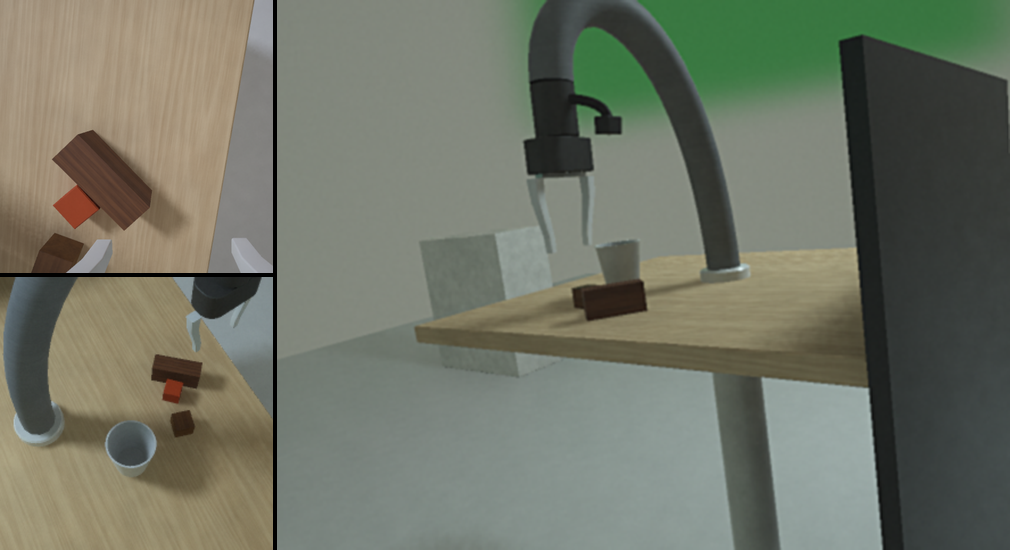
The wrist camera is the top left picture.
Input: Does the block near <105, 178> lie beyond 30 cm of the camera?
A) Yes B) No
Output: B) No
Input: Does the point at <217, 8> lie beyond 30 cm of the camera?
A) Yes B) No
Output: B) No
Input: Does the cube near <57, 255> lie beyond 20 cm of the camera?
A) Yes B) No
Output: A) Yes
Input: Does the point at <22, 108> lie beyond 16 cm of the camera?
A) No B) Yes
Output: B) Yes
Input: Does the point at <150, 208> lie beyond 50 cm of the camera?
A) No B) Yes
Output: A) No
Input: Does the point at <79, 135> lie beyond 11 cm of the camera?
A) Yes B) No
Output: A) Yes
